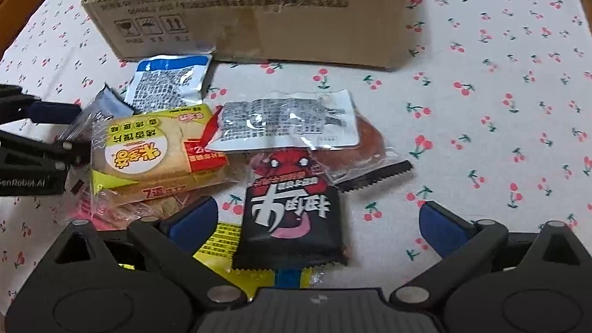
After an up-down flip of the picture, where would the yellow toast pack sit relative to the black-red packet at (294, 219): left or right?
Left
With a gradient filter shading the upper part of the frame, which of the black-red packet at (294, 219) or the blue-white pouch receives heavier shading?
The blue-white pouch
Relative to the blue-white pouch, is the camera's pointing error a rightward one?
Yes
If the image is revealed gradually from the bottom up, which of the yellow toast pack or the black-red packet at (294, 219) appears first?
The black-red packet
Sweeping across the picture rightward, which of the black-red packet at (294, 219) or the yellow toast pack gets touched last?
The black-red packet
